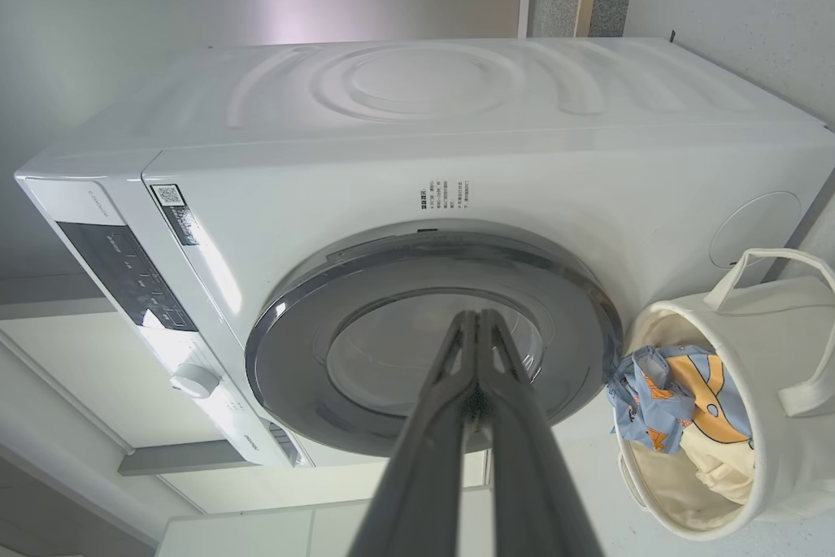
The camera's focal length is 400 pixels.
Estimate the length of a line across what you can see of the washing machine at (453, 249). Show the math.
Physical span ≈ 80.6 cm
Edges: (83, 265), (789, 235)
Apparent span = √((789 - 83)² + (265 - 235)²) = 707 px
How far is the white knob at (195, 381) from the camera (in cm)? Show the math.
Physical span ≈ 5.2 cm
Edges: (176, 371), (212, 390)
Apparent span = √((212 - 176)² + (390 - 371)²) = 41 px
Depth = focal length · physical span / apparent span = 400 · 5.2 / 41 = 50.7 cm
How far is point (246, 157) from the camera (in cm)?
35.6
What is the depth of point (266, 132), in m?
0.392
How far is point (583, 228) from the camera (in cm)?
43.3
